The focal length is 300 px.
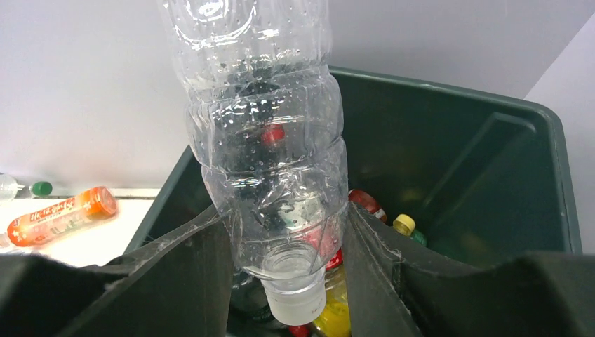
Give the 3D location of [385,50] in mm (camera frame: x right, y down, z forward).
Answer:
(108, -140, 360)

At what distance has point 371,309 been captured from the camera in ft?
0.287

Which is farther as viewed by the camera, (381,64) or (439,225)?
(439,225)

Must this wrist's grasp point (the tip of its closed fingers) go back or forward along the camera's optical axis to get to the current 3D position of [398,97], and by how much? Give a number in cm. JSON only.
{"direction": "forward", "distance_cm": 16.4}

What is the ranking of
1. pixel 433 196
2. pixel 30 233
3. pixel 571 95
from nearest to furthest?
pixel 571 95 → pixel 433 196 → pixel 30 233

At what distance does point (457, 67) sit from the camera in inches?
14.64

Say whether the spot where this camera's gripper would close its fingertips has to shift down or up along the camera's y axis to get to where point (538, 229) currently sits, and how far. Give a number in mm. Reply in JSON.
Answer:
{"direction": "down", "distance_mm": 33}

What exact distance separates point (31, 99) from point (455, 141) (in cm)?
61.0

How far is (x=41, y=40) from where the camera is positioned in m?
0.384

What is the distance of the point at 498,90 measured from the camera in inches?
15.49

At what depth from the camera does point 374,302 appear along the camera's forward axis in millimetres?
85

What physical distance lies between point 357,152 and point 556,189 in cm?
21.3

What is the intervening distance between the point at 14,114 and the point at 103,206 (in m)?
0.210

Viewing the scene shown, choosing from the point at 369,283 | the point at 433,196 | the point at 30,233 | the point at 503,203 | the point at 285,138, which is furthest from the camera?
the point at 30,233

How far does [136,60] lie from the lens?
0.403 metres

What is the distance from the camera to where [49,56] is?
1.320 feet

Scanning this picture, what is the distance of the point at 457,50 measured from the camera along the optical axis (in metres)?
0.354

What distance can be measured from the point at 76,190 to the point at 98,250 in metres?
0.177

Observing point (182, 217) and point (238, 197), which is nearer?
point (238, 197)

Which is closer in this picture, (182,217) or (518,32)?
(182,217)

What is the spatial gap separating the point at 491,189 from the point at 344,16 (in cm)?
25.1

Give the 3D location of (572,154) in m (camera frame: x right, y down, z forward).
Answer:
(0.314, -0.015, 0.338)

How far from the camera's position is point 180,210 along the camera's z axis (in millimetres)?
268

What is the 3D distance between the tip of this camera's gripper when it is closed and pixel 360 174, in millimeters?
310

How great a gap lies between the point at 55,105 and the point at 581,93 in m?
0.711

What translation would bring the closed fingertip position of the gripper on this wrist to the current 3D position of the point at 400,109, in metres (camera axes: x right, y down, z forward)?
(0.116, -0.080, 0.175)

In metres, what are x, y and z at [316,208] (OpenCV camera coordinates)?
(0.008, 0.016, 0.118)
